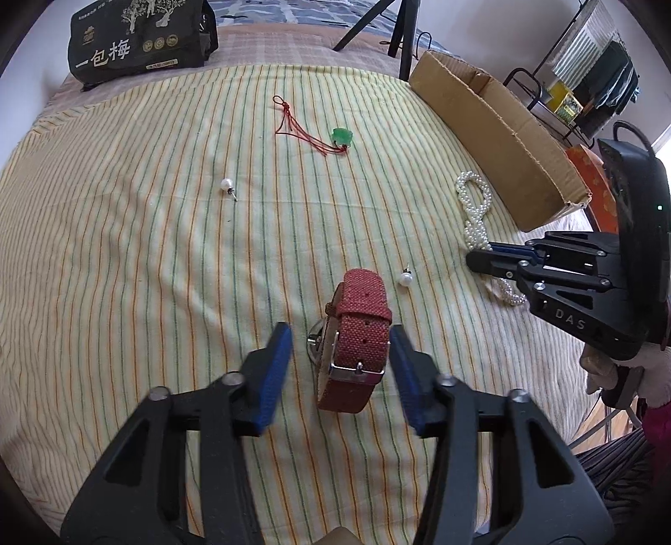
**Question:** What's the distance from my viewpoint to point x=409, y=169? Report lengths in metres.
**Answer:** 0.202 metres or so.

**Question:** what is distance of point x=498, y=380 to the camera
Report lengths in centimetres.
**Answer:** The camera is 14.7 centimetres from point x=498, y=380.

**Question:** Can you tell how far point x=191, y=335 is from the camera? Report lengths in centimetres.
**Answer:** Depth: 11.7 centimetres.

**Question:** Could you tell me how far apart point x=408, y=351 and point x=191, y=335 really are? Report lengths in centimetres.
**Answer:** 10.7 centimetres

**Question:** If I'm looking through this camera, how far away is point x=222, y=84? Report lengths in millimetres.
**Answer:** It's 200 millimetres away.

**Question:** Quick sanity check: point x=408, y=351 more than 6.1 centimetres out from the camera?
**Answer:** yes

